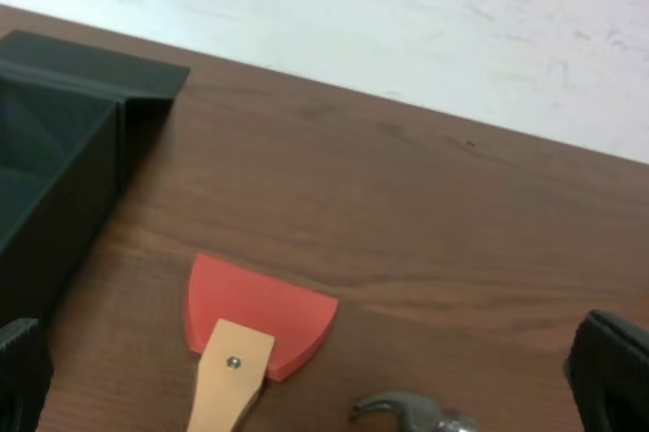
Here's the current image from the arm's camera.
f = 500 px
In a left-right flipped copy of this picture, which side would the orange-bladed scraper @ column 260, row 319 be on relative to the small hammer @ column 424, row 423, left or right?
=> right
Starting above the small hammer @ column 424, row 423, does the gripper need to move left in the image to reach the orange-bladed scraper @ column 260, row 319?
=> yes
